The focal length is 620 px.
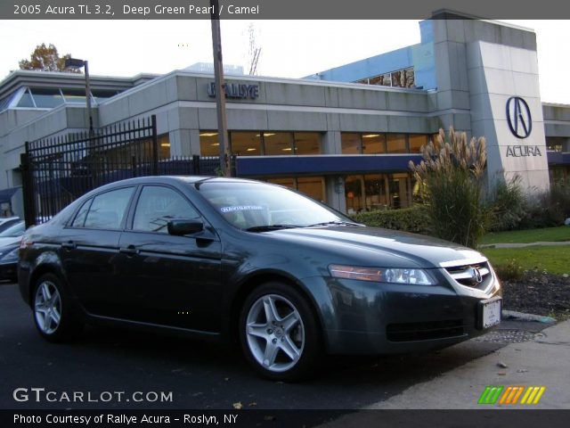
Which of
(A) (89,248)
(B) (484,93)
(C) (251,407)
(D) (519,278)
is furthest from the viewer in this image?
(B) (484,93)

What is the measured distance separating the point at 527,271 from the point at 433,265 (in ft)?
17.6

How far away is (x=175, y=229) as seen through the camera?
5000 millimetres

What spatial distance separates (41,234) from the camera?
6.58m

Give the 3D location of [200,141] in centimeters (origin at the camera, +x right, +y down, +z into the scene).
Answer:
(-298, -257, 2209)

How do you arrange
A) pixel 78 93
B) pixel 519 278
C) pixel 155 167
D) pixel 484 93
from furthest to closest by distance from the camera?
pixel 78 93, pixel 484 93, pixel 155 167, pixel 519 278

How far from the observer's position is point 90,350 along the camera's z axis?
5938 mm

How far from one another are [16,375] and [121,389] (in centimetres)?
111

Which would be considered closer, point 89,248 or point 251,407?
point 251,407

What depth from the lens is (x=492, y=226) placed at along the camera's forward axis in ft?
31.7

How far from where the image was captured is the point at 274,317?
461 cm

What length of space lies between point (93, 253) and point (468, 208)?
5.69 m

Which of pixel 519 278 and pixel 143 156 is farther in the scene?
pixel 143 156

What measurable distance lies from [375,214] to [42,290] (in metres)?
15.0

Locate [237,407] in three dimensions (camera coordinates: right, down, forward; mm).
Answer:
(-314, 1277, 4117)

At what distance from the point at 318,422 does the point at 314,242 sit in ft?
4.35

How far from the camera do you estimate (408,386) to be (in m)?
4.49

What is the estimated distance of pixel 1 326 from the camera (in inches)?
286

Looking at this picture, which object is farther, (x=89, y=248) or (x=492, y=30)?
(x=492, y=30)

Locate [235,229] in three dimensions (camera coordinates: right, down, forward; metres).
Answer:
(-0.39, 0.12, 4.95)

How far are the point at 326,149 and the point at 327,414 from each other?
2245 cm

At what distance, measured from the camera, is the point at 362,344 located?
426 centimetres

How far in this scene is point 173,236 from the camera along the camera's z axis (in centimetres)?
524
